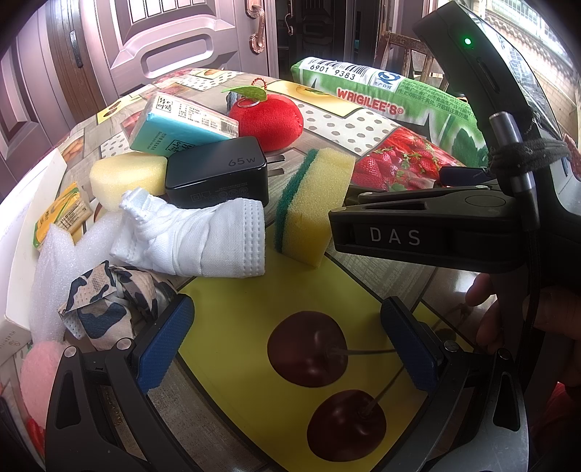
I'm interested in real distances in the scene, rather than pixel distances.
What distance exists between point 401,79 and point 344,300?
1.844 ft

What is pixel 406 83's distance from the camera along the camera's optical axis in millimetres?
381

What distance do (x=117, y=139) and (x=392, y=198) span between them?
0.366 m

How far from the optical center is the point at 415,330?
2.96 inches

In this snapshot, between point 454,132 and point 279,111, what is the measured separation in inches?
16.17

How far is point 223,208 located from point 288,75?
7.575 feet

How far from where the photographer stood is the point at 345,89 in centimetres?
47.1

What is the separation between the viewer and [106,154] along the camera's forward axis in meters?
0.221

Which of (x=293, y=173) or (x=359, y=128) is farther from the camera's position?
(x=359, y=128)

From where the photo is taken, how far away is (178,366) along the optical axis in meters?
0.092

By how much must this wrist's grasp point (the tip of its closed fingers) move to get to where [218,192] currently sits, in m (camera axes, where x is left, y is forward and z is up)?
(0.043, 0.002, 0.062)

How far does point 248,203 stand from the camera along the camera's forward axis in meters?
0.106

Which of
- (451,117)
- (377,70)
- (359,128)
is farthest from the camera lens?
(377,70)

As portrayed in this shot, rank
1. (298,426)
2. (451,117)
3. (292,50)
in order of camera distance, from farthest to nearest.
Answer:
(292,50)
(451,117)
(298,426)

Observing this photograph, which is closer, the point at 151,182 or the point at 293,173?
the point at 151,182

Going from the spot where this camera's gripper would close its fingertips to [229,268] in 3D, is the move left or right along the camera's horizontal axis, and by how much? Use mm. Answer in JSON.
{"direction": "left", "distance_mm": 26}

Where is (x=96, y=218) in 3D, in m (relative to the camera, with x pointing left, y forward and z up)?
(0.181, 0.153, 0.018)

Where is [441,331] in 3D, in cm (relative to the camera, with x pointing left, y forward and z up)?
(-9.2, 10.1, -5.6)

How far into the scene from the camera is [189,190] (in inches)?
4.86

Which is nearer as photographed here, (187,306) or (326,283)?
(187,306)

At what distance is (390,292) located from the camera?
11.6cm

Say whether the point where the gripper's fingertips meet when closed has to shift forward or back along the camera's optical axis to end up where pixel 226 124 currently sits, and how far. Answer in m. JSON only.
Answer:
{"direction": "forward", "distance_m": 0.020}

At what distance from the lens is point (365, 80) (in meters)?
0.433

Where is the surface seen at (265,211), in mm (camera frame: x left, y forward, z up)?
(16, 156, 18)

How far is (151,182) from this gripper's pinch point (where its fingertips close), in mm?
120

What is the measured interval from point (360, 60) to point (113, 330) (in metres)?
1.820
